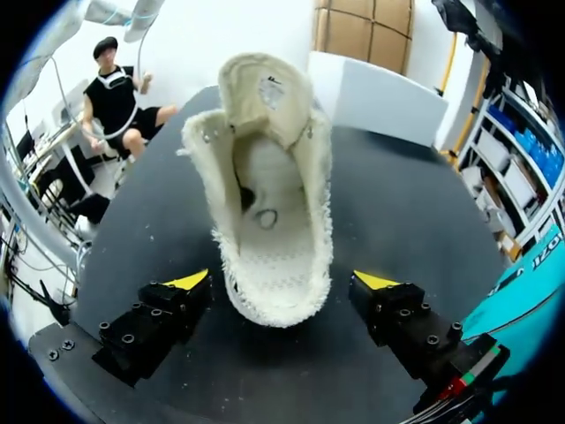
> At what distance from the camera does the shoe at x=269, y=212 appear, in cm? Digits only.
17.6
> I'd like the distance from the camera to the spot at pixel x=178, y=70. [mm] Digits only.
1046
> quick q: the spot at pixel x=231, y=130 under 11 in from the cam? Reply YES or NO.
YES.
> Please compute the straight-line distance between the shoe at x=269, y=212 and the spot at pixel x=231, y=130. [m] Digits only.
0.085
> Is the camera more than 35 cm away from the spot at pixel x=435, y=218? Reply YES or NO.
NO.
